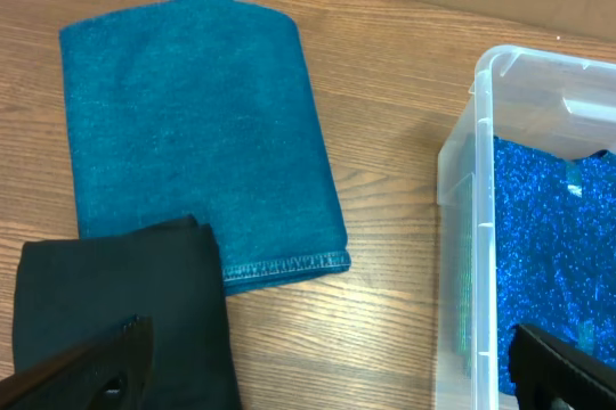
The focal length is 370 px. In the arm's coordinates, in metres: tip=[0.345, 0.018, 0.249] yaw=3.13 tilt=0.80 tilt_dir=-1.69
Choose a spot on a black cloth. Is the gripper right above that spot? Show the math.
Black cloth: at (98, 280)
Going straight down, the gripper lands at: (298, 337)
Gap right in the image: about -0.145 m
Gap up in the image: about 0.036 m
Image right, in the arm's axes = (cos(yaw), sin(yaw)) = (cos(3.13), sin(3.13)) = (-1.000, 0.012)
Image up, in the arm's axes = (-sin(yaw), cos(yaw)) = (-0.012, -1.000)
Move = gap right * image right + gap up * image up = -0.145 * (-1.000, 0.012) + 0.036 * (-0.012, -1.000) = (0.145, -0.038) m
Target = tip + move = (0.345, 0.018) + (0.145, -0.038) = (0.490, -0.020) m
Length of the move = sqrt(0.145^2 + (-0.038)^2) = 0.150 m
Lined up (within 0.02 m)? 0.150 >= 0.02, so no
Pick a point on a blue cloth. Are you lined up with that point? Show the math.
Blue cloth: at (195, 130)
Going straight down, the gripper lands at: (298, 337)
Gap right in the image: about -0.100 m
Gap up in the image: about 0.175 m
Image right, in the arm's axes = (cos(yaw), sin(yaw)) = (cos(3.13), sin(3.13)) = (-1.000, 0.012)
Image up, in the arm's axes = (-sin(yaw), cos(yaw)) = (-0.012, -1.000)
Move = gap right * image right + gap up * image up = -0.100 * (-1.000, 0.012) + 0.175 * (-0.012, -1.000) = (0.098, -0.176) m
Target = tip + move = (0.345, 0.018) + (0.098, -0.176) = (0.443, -0.158) m
Length of the move = sqrt(0.098^2 + (-0.176)^2) = 0.201 m
Lined up (within 0.02 m)? 0.201 >= 0.02, so no
